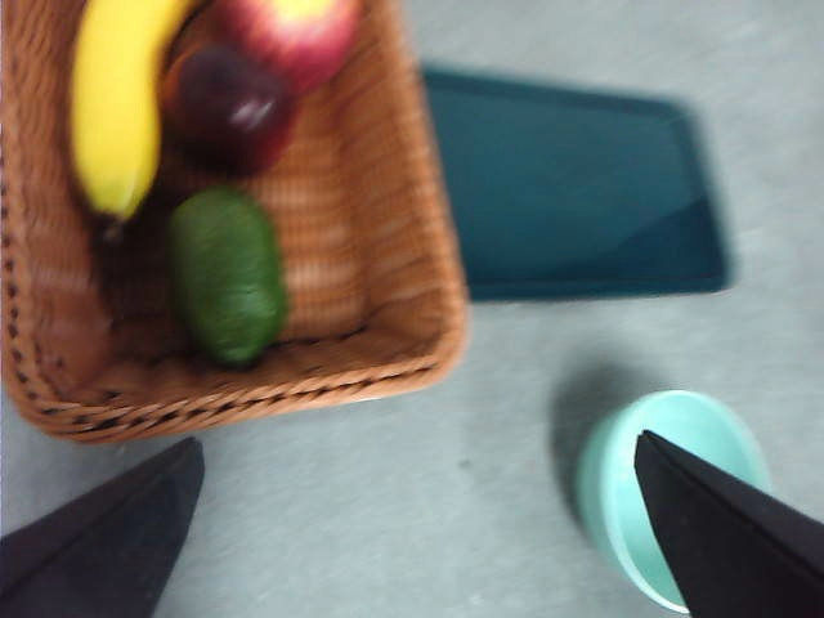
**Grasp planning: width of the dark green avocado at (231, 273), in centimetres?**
4.9 cm

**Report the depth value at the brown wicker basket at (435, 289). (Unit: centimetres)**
29.5 cm

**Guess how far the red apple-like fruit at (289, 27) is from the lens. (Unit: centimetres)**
28.4 cm

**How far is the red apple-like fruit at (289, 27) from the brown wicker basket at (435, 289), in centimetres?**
14.5 cm

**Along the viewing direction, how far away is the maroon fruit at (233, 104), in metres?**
0.268 m

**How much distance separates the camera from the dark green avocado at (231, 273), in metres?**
0.265 m

